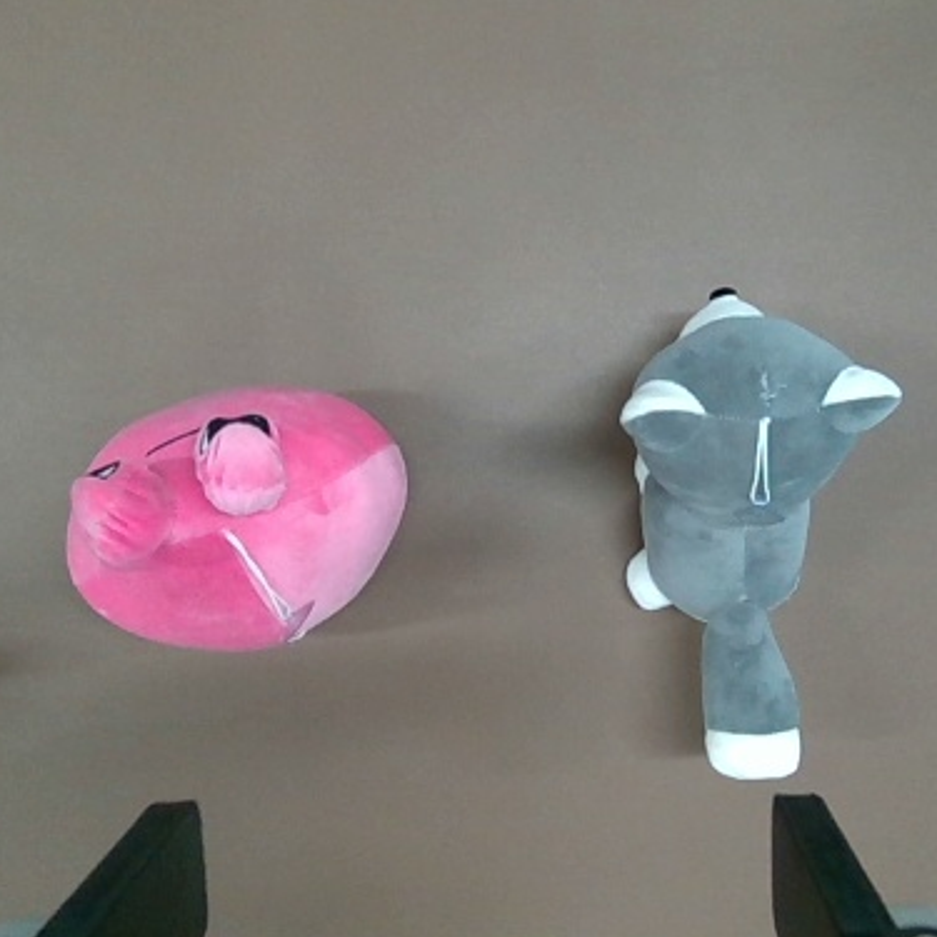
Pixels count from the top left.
how about the grey-and-white plush, up or down from the tool axis in the gripper cam? -> Up, toward the grey-and-white plush.
You're trying to reach the grey-and-white plush. Move left or right? -> Right.
How far into the scene is the grey-and-white plush, counting from the camera? Roughly is fine. -> Looks like 48 cm.
fingertips to the pink toy at pixel (238, 510) under 10 cm? True or false? -> False.
